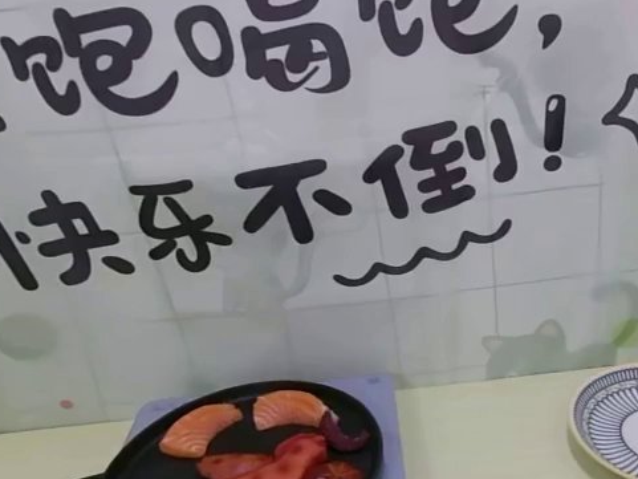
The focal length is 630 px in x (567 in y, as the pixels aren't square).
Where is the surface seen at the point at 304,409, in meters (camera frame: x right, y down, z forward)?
(-0.014, 0.190, 0.651)

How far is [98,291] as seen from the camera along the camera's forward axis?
2.449ft

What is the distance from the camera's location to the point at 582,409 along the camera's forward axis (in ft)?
2.120

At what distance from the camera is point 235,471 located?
58.6 cm

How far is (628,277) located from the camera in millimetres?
682

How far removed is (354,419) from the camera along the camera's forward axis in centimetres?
62.9

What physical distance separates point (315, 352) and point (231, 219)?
20.2 cm

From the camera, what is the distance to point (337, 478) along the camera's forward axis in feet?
1.752

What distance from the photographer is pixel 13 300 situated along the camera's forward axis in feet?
2.488

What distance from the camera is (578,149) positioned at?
0.624 meters

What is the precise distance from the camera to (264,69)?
1.982 ft

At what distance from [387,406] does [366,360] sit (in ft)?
0.302

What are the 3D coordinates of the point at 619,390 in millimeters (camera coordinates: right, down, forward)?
(334, 187, 660)

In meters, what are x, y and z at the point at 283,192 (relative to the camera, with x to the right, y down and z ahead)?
(-0.033, -0.052, 0.653)

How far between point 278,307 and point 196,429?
16.1 cm

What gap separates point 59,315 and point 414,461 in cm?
42.9
